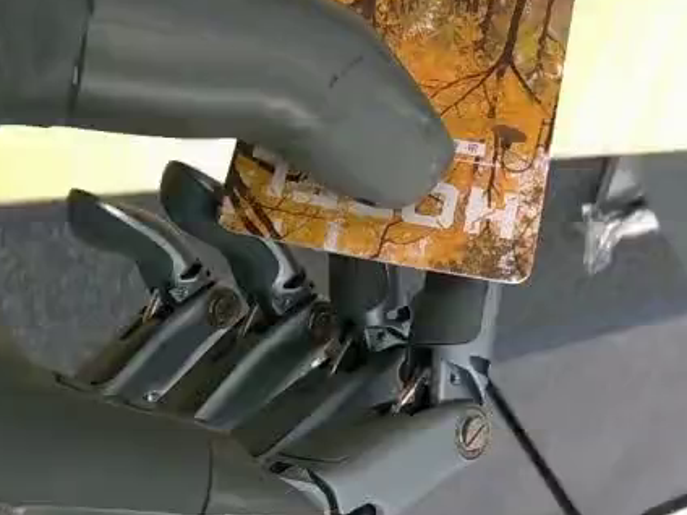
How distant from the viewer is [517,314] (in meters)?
1.769

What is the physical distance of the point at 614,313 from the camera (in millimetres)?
1933

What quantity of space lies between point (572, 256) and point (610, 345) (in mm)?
487

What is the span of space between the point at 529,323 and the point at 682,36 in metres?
1.541

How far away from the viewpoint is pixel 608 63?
0.323 m

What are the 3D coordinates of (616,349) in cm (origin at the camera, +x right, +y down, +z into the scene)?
(84.4, 28.2, 206.0)

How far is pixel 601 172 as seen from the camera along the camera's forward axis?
154.0cm

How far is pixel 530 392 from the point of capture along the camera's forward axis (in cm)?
202.8

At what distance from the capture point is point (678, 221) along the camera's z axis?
136.6cm

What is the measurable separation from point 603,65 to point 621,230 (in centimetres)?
143.7

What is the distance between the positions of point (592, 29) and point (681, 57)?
69 mm

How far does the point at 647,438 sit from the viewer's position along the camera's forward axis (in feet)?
8.278

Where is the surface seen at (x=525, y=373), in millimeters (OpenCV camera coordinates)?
(528, 333, 1953)

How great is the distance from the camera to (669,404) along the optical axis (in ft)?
7.914

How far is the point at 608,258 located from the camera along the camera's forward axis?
1743mm

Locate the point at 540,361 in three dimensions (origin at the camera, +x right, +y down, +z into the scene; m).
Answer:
(0.569, 0.301, 1.948)
